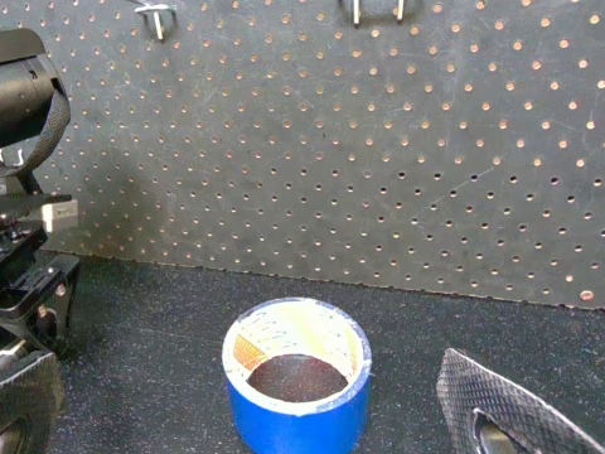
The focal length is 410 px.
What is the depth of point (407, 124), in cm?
30.8
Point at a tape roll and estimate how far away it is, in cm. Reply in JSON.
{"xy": [293, 327], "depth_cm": 29.3}
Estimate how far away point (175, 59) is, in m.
0.34
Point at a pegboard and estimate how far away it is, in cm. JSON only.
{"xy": [416, 153], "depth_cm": 31.4}
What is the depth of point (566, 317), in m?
0.32
